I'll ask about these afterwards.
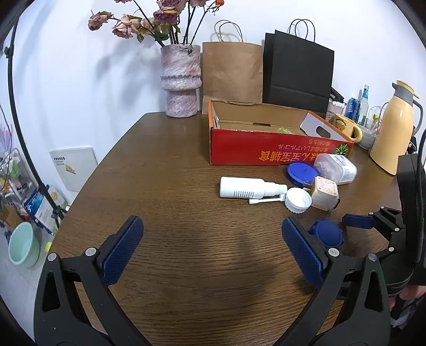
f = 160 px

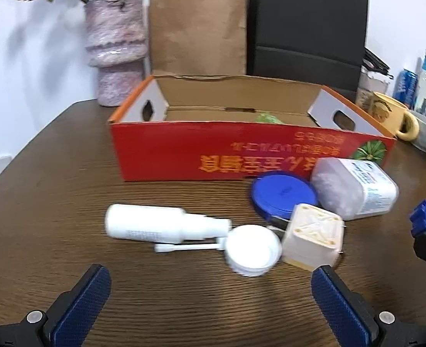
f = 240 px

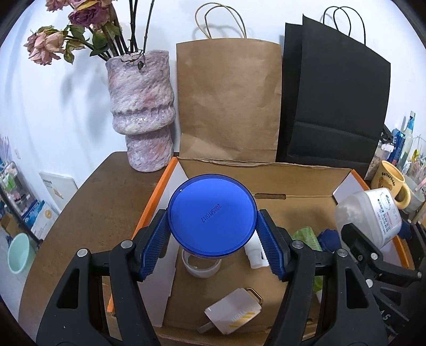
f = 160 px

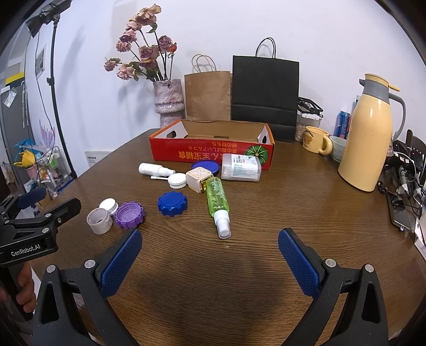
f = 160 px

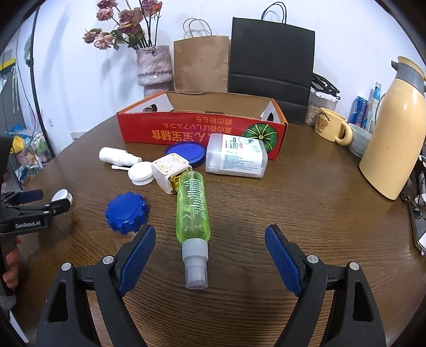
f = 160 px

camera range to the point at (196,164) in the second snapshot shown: 0.239 metres.
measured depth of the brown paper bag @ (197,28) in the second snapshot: 0.426 metres.
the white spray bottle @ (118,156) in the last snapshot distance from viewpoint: 0.238 metres.
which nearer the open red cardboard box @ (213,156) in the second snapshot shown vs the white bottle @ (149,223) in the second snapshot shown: The white bottle.
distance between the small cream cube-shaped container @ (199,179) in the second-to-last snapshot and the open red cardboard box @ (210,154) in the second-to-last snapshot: 0.115 metres.
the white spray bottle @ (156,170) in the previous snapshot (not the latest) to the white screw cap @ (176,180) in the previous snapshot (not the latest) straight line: 0.066 metres.
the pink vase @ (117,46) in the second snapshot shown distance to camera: 0.382 metres.
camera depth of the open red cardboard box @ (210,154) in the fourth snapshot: 0.400 metres.
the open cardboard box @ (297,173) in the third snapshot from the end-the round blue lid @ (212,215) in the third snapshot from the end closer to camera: The round blue lid.
